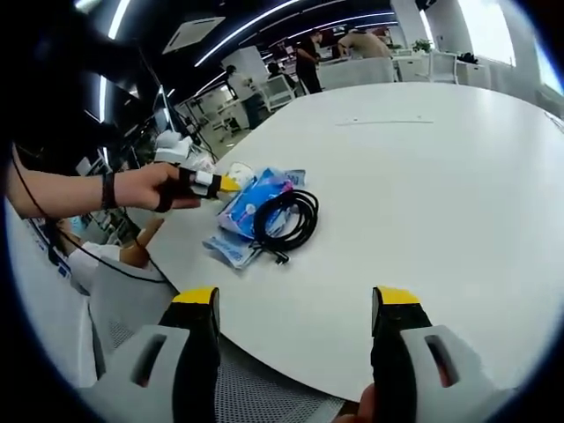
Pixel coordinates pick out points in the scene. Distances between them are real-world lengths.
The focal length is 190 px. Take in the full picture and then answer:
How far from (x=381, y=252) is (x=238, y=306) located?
0.661 ft

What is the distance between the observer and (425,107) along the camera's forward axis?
16.84 inches

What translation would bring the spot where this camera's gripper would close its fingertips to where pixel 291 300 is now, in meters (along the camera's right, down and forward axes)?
(-0.010, 0.060, 0.079)

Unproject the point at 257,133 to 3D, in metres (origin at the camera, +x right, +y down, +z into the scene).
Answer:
(-0.146, -0.323, 0.778)

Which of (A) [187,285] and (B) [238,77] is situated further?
(B) [238,77]

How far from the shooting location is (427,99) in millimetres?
470

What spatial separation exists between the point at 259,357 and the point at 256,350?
0.035ft

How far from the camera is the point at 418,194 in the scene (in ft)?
0.777

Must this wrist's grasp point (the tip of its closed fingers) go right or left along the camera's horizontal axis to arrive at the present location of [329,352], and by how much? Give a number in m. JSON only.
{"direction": "right", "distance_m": 0.028}

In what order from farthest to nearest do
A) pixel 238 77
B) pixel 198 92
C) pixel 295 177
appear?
pixel 198 92, pixel 238 77, pixel 295 177

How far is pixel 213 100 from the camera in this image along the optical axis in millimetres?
4180

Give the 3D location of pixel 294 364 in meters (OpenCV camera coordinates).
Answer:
(0.004, 0.169, 0.146)

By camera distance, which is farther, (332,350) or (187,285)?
(187,285)

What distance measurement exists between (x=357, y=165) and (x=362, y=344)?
12.03 inches

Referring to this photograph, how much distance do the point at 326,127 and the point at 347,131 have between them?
97 mm

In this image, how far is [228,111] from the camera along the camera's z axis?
3988mm

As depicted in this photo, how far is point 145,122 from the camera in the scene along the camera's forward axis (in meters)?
3.493

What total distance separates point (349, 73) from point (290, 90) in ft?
6.587

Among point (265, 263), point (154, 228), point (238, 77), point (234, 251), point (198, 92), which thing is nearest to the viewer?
point (265, 263)

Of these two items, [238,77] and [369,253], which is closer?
[369,253]

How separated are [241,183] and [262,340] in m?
0.297

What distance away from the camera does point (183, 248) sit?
37.3cm

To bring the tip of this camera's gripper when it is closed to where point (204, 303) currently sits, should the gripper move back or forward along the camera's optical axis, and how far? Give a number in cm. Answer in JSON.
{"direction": "back", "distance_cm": 4.7}

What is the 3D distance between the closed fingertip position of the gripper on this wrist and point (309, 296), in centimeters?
9.2

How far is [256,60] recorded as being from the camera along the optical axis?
3.868m

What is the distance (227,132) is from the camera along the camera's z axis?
4.274 meters

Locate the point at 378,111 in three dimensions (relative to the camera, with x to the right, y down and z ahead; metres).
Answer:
(0.287, -0.309, 0.504)
